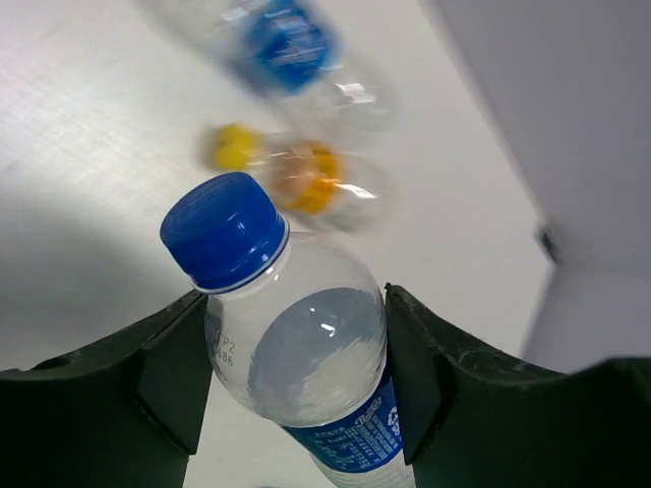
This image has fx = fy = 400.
Prompt: Are you pointing at the yellow-capped bottle at [295, 183] closely enough that the miss is under 3.8 cm? (yes/no)
Response: no

Prompt: distance gripper fingertips→the blue-labelled bottle at [290, 46]? [cm] Number only.
Response: 19

Prompt: Figure out the distance from the fingertips to the blue-capped bottle at [305, 356]. [cm] Number only.
Response: 4

Prompt: How far must I push the gripper forward so the fingertips line up with the yellow-capped bottle at [295, 183]? [cm] Number only.
Response: 14

